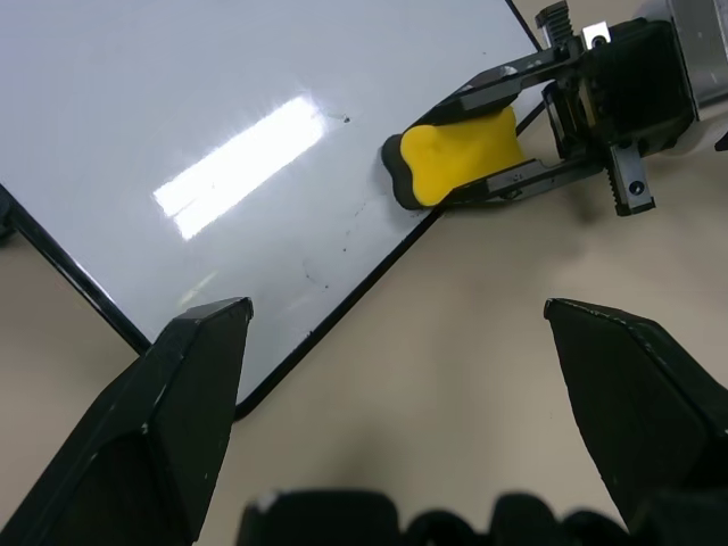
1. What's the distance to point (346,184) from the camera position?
Roughly 205 mm.
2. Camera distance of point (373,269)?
Roughly 209 mm.
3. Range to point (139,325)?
Roughly 150 mm.
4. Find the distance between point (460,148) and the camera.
Roughly 206 mm.
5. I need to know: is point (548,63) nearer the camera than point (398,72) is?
Yes.
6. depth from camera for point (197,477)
Roughly 70 mm.
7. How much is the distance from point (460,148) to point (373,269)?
Roughly 68 mm.
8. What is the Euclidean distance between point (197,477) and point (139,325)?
Roughly 95 mm.
